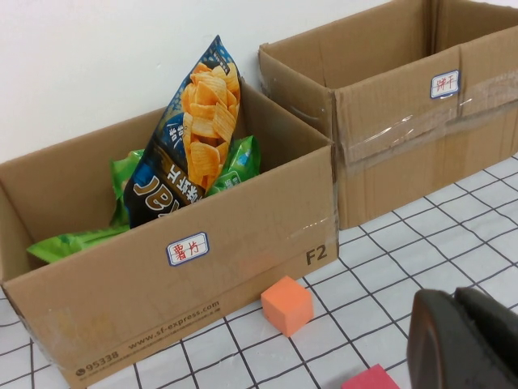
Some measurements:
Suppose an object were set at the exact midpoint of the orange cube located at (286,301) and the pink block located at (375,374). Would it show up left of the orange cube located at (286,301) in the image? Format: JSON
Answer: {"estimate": "no"}
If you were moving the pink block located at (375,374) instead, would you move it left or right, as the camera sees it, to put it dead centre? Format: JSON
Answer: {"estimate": "left"}
